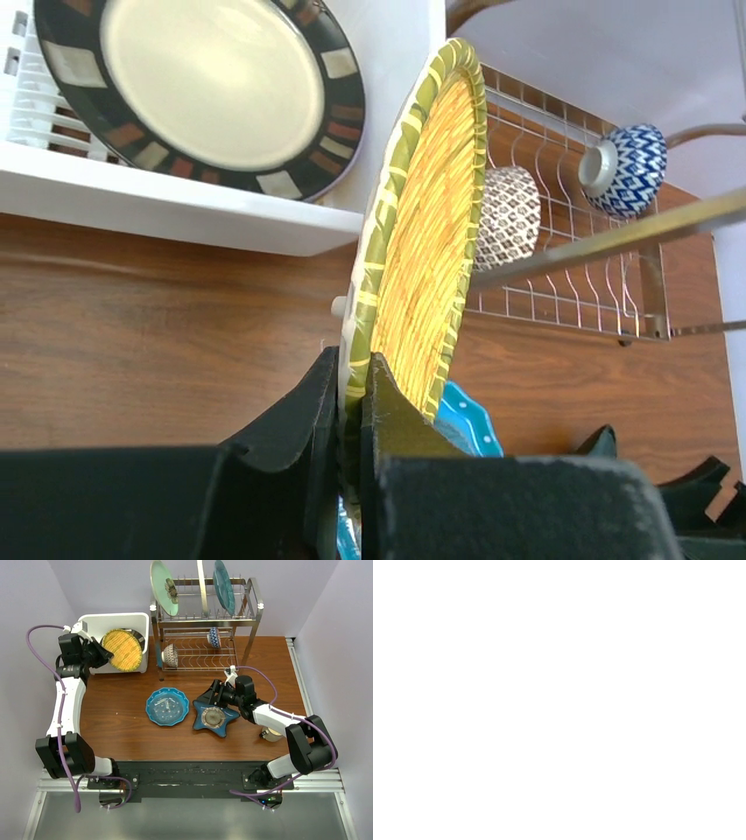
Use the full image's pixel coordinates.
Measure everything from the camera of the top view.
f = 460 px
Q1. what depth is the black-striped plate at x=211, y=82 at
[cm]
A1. It's about 32.4 cm away.

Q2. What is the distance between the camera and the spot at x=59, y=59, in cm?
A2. It's 26.1 cm away.

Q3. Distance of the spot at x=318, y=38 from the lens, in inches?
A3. 14.8 in or so.

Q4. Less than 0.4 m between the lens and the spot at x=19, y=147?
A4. Yes.

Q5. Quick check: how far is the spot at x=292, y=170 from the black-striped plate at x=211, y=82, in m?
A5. Roughly 0.083 m in a straight line.

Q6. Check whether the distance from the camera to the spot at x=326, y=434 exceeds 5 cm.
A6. Yes.

